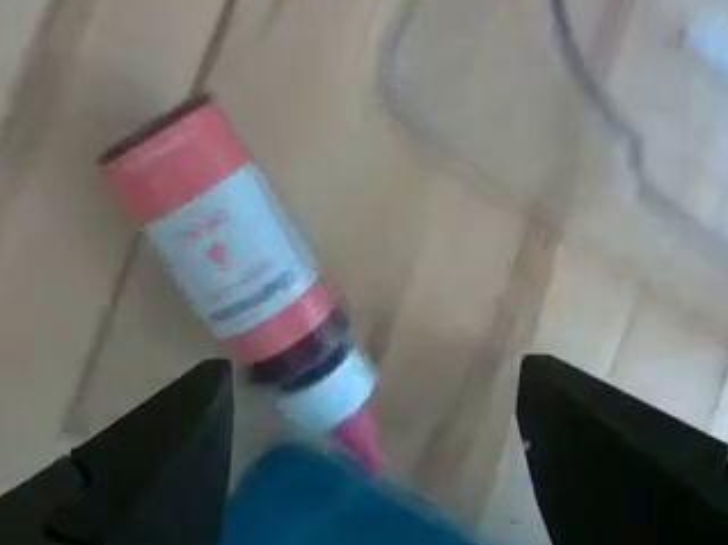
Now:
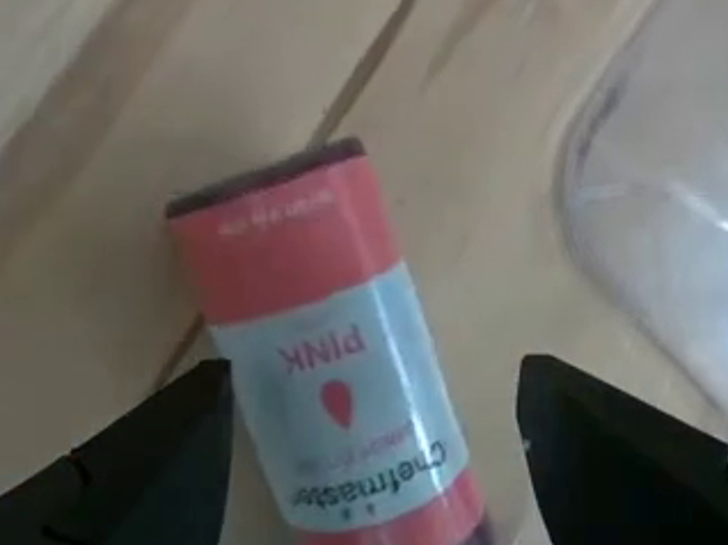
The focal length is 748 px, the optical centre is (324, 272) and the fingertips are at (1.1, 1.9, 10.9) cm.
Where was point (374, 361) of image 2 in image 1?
[235, 225]
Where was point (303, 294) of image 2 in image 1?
[181, 202]
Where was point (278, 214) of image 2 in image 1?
[161, 151]
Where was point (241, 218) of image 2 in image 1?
[135, 165]
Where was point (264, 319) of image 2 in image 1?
[167, 216]
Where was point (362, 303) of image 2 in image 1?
[223, 193]
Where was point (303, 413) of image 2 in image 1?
[201, 267]
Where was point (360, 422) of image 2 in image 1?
[236, 264]
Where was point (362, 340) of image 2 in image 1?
[227, 214]
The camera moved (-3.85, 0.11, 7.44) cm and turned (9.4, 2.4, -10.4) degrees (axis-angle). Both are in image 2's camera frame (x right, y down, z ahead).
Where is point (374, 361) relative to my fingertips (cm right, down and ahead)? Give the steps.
Match in image 1: (235, 225)
Lens distortion: small
Without the rotation = (235, 225) rotated by (-9.4, -2.4, 10.4) degrees = (202, 329)
Shift in x = 202 - 374 = -172 px
Pixels from centre = 202 - 324 = -122 px
Depth = (focal length * move right - pixels from centre * move ahead) / shift = (748 * (-3.85) - (-122) * 7.44) / (-172) = (-2879.8 - (-907.68)) / (-172) = -1972.12 / (-172) = 11.5 cm
Right of the camera = (x - centre x) * depth / focal length = (374 - 324) * 11.5 / 748 = 0.8 cm
Down from the camera = (y - centre y) * depth / focal length = (361 - 272) * 11.5 / 748 = 1.4 cm
Offset = (right, down, depth) - fingertips = (0.8, 1.4, 11.5) - (1.1, 1.9, 10.9) = (-0.3, -0.5, 0.6) cm
Between the fingers? maybe
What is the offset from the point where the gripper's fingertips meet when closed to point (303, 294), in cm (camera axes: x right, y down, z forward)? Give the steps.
Match in image 1: (181, 202)
Lens distortion: small
Without the rotation = (181, 202) rotated by (-9.4, -2.4, 10.4) degrees = (153, 297)
Shift in x = 153 - 303 = -150 px
Pixels from centre = 153 - 324 = -171 px
Depth = (focal length * move right - pixels from centre * move ahead) / shift = (748 * (-3.85) - (-171) * 7.44) / (-150) = (-2879.8 - (-1272.24)) / (-150) = -1607.56 / (-150) = 10.7 cm
Right of the camera = (x - centre x) * depth / focal length = (303 - 324) * 10.7 / 748 = -0.3 cm
Down from the camera = (y - centre y) * depth / focal length = (294 - 272) * 10.7 / 748 = 0.3 cm
Offset = (right, down, depth) - fingertips = (-0.3, 0.3, 10.7) - (1.1, 1.9, 10.9) = (-1.4, -1.6, -0.2) cm
Between the fingers? maybe
